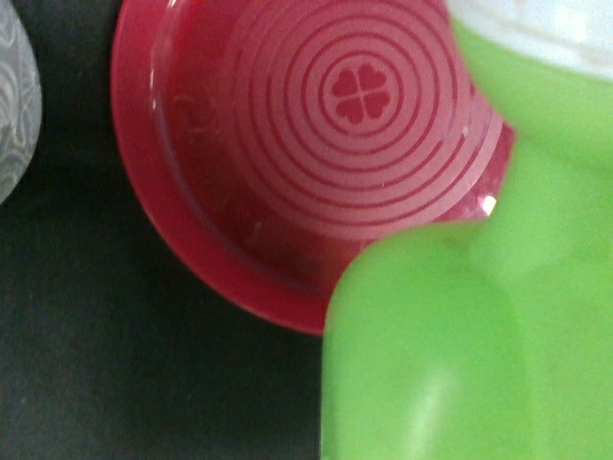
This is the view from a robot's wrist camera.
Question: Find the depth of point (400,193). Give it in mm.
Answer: 229 millimeters

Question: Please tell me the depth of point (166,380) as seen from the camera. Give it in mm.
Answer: 237 millimeters

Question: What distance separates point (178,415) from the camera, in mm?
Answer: 237 millimeters

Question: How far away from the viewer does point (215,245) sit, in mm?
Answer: 223 millimeters

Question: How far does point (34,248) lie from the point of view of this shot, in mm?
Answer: 237 millimeters

